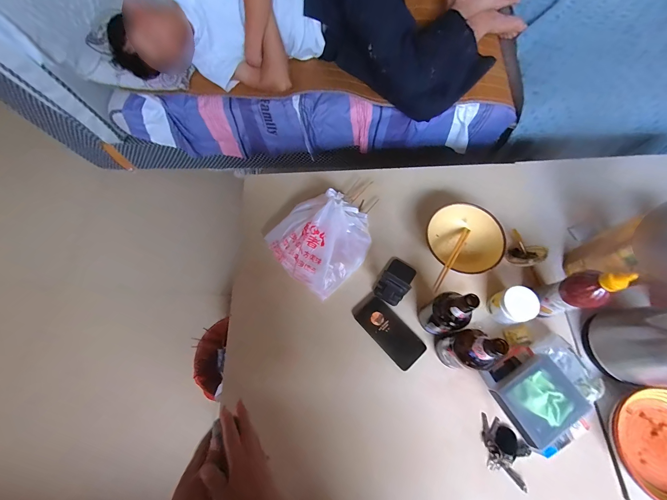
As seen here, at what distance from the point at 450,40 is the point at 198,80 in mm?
949

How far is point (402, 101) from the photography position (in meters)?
0.982

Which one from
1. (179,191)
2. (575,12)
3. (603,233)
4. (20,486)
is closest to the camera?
(603,233)

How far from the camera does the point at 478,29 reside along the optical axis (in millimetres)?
1090

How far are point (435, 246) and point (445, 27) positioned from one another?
788 millimetres

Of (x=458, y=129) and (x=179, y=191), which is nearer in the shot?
(x=458, y=129)

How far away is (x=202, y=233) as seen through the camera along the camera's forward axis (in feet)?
5.572

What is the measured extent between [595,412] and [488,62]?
1154 mm

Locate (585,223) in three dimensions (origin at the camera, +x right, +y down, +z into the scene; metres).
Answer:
(0.668, -0.070, 0.749)

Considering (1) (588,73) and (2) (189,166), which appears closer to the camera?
(1) (588,73)

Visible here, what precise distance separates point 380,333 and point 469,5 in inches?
48.64

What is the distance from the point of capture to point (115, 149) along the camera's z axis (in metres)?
1.325

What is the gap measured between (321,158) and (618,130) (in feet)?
4.030

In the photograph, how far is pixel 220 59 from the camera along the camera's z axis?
108.7 centimetres

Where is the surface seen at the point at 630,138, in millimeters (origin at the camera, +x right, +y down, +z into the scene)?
(1253, -470, 1191)

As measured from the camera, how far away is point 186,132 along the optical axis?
3.879ft

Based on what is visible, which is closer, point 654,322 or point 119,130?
point 654,322

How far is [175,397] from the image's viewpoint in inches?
49.42

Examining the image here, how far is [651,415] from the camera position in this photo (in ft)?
1.894

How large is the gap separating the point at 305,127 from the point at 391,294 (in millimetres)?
834

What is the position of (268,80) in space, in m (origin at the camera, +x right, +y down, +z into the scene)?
(-0.238, -0.624, 1.043)

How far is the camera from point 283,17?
1041mm

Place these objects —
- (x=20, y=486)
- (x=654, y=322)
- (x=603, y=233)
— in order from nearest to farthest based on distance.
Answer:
(x=654, y=322)
(x=603, y=233)
(x=20, y=486)
